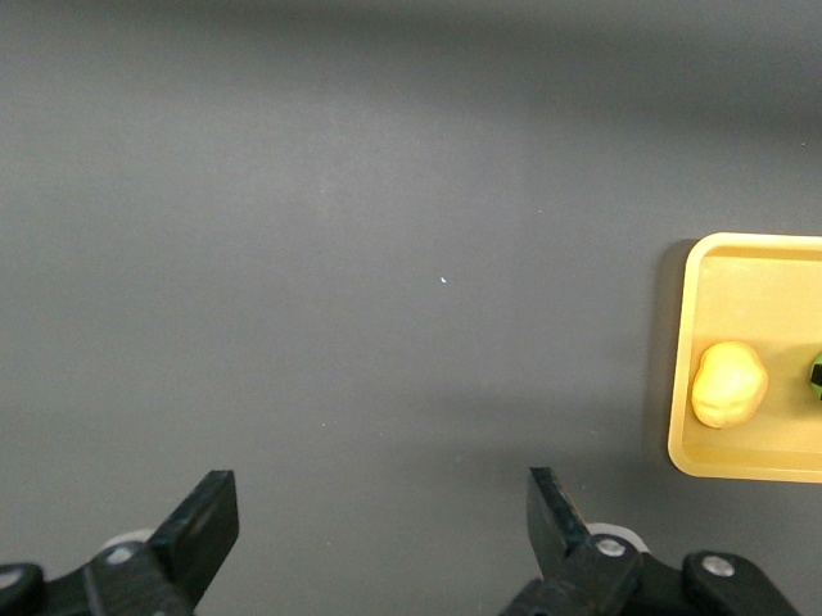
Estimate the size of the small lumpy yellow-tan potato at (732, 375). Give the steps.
Physical size: about 9.3 cm
Opposite edges: (715, 428), (743, 344)
Size in the image = sqrt((743 - 715)^2 + (428 - 344)^2) = 89 px
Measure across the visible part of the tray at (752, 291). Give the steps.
Physical size: about 26.4 cm
Opposite edges: (744, 478), (756, 235)
Size in the image = sqrt((756 - 744)^2 + (478 - 235)^2) = 243 px
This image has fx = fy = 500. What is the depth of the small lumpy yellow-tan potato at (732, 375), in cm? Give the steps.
Depth = focal length * physical size / size in the image = 500 * 9.3 / 89 = 52.2 cm
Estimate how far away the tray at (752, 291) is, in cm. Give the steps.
Depth = focal length * physical size / size in the image = 500 * 26.4 / 243 = 54.3 cm
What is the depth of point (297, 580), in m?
0.59
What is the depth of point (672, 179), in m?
0.54
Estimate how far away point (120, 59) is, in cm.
53.8
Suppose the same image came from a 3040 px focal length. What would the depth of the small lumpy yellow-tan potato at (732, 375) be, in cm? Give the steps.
Depth = focal length * physical size / size in the image = 3040 * 9.3 / 89 = 317.7 cm
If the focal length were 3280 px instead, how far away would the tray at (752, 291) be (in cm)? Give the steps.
Depth = focal length * physical size / size in the image = 3280 * 26.4 / 243 = 356.3 cm
